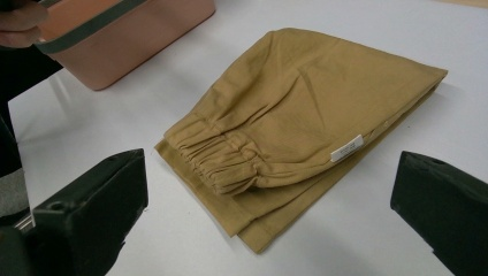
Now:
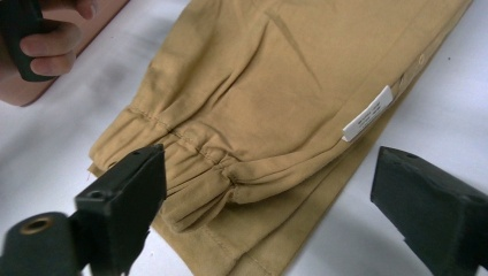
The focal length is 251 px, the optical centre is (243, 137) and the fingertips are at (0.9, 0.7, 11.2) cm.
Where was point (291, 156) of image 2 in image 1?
[297, 165]
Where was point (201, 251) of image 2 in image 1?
[228, 213]
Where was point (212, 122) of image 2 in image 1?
[250, 133]
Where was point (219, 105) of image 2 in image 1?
[255, 123]
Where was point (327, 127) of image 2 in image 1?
[323, 152]
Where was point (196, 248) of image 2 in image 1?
[224, 211]
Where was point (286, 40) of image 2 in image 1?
[308, 91]
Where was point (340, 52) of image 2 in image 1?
[340, 107]
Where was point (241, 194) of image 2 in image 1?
[262, 181]
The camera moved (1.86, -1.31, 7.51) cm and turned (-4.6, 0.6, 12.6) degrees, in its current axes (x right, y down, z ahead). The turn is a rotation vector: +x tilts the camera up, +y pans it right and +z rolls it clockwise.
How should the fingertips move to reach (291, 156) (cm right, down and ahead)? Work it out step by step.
Same point in image 1: (297, 165)
Lens distortion: small
Corrected for the turn = (297, 165) rotated by (4.6, -0.6, -12.6) degrees = (297, 133)
Disparity in y = 133 - 156 = -23 px
Pixels from centre = 133 - 137 = -4 px
Depth = (focal length · move down - pixels from centre · move ahead) / disparity = (251 · (-1.31) - (-4) · 7.51) / (-23) = (-328.81 - (-30.04)) / (-23) = -298.77 / (-23) = 13.0 cm
Right of the camera = (x - centre x) · depth / focal length = (291 - 243) · 13.0 / 251 = 2.5 cm
Down from the camera = (y - centre y) · depth / focal length = (156 - 137) · 13.0 / 251 = 1.0 cm
From the fingertips = (right, down, depth) - fingertips = (2.5, 1.0, 13.0) - (0.9, 0.7, 11.2) = (1.6, 0.3, 1.8) cm
If I closed now, would that point be between the fingertips? no
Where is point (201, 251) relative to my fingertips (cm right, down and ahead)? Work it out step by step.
Same point in image 1: (228, 213)
Lens distortion: small
Corrected for the turn = (228, 213) rotated by (4.6, -0.6, -12.6) degrees = (240, 193)
Disparity in y = 193 - 251 = -58 px
Pixels from centre = 193 - 137 = 56 px
Depth = (focal length · move down - pixels from centre · move ahead) / disparity = (251 · (-1.31) - 56 · 7.51) / (-58) = (-328.81 - 420.56) / (-58) = -749.37 / (-58) = 12.9 cm
Right of the camera = (x - centre x) · depth / focal length = (201 - 243) · 12.9 / 251 = -2.2 cm
Down from the camera = (y - centre y) · depth / focal length = (251 - 137) · 12.9 / 251 = 5.9 cm
From the fingertips = (right, down, depth) - fingertips = (-2.2, 5.9, 12.9) - (0.9, 0.7, 11.2) = (-3.1, 5.2, 1.7) cm
If I closed now, would that point be between the fingertips? no
